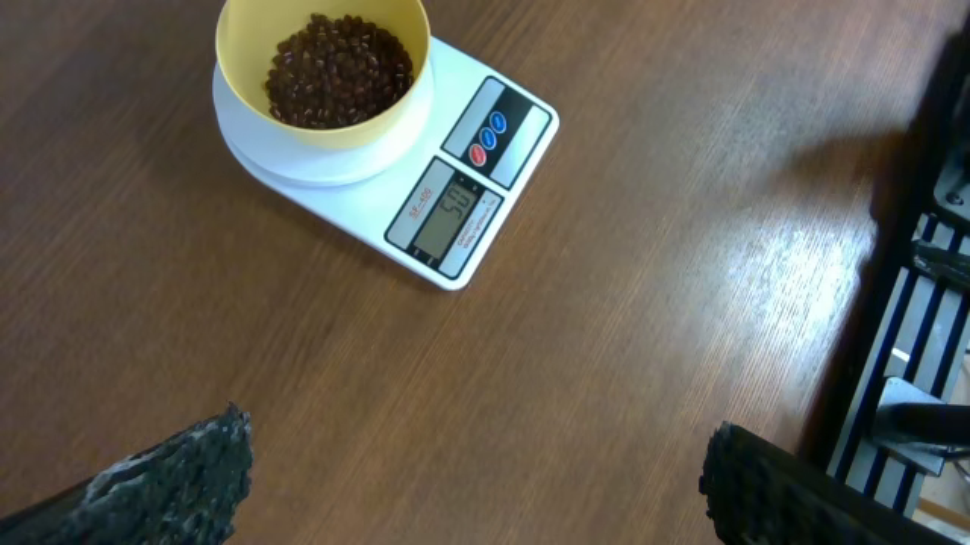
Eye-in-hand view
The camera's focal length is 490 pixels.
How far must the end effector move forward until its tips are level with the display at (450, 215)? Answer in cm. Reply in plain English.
Projected onto the approach axis, the distance from the fingertips to the display at (450, 215) comes to 24.1cm.
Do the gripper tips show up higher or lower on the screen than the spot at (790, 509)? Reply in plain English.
The gripper tips are higher in the image.
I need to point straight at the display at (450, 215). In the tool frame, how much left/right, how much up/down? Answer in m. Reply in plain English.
To line the gripper up with the display at (450, 215) in its own frame, it should move 0.023m left and 0.038m down.
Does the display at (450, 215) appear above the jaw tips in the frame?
Yes.
